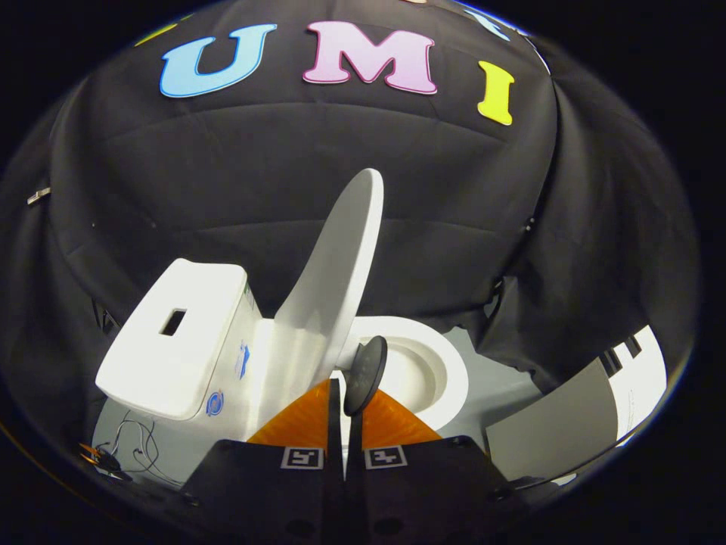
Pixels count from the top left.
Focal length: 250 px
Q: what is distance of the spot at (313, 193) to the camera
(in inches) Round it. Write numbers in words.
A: Twenty-four inches
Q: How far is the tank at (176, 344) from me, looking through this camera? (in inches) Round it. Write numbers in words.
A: Eleven inches
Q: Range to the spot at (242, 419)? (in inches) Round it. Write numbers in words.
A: Twelve inches
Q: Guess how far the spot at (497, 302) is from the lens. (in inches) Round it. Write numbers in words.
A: Forty-three inches
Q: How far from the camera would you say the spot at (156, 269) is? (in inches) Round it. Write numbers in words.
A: Twenty-four inches
